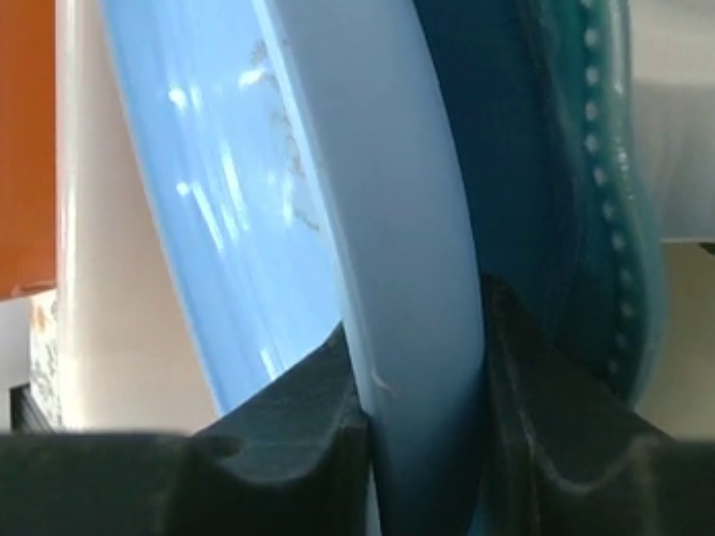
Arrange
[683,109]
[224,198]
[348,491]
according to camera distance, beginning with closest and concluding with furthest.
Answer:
[348,491], [683,109], [224,198]

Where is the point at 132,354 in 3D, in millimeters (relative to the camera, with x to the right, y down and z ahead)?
(-80, 30, 304)

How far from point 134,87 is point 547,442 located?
20.2 cm

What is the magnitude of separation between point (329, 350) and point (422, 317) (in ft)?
0.061

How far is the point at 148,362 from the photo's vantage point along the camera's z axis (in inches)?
12.07

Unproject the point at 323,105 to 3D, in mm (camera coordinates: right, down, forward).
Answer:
(-3, -17, 85)

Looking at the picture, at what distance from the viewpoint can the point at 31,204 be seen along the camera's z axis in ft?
1.020

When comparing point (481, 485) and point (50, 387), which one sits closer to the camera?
point (481, 485)

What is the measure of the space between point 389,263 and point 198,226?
0.565 ft

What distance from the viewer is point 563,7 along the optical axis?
0.353 ft

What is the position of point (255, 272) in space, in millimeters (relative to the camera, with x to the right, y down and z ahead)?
(-28, 1, 231)

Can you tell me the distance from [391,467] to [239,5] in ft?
0.437

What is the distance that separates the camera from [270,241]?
219mm

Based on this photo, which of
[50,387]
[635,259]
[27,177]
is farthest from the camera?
[50,387]

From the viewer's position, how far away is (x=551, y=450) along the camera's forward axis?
0.237ft

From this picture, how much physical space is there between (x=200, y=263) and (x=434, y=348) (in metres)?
0.169

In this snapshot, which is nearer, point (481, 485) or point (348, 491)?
point (348, 491)

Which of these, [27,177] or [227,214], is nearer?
[227,214]

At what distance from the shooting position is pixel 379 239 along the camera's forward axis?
88 mm

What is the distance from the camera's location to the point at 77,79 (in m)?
0.265

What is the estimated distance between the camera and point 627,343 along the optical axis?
0.119 meters

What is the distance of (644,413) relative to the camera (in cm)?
17.6

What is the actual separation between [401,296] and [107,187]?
211mm
